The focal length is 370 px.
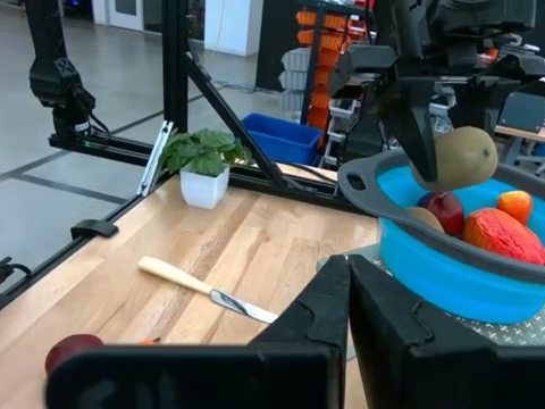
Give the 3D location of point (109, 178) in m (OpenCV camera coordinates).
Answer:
(-1.026, -0.162, 2.449)

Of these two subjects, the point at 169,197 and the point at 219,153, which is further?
the point at 169,197

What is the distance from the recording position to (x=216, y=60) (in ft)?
16.844

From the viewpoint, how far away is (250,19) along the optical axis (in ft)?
16.851

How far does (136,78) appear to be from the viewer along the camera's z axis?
4275 mm

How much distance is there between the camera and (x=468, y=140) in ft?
0.862

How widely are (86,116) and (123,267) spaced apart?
431mm

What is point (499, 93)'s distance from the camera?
0.921 ft

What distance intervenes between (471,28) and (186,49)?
518 mm

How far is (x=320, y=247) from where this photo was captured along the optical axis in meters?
0.604

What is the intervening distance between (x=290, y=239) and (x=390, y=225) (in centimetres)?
35.8

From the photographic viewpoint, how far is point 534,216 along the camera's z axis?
32.5cm

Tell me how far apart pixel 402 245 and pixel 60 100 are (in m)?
0.737

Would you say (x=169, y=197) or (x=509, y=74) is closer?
(x=509, y=74)

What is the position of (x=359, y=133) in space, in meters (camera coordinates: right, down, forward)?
(0.157, -0.127, 0.651)

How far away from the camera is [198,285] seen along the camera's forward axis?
1.592 ft

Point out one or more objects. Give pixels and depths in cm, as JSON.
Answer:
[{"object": "dark red ball", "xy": [442, 213], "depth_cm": 32.8}]

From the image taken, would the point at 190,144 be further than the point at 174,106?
No
